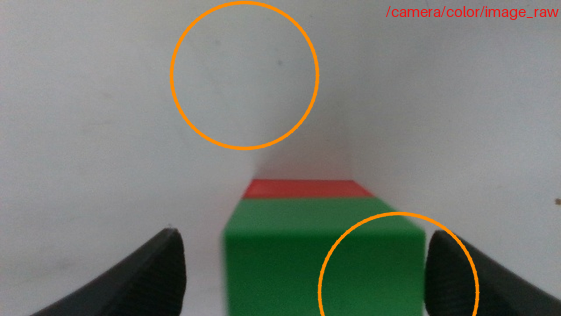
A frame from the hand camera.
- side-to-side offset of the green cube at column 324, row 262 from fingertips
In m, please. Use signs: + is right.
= +0.006
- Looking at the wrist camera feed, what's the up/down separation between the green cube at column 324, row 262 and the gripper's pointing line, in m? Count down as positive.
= -0.005
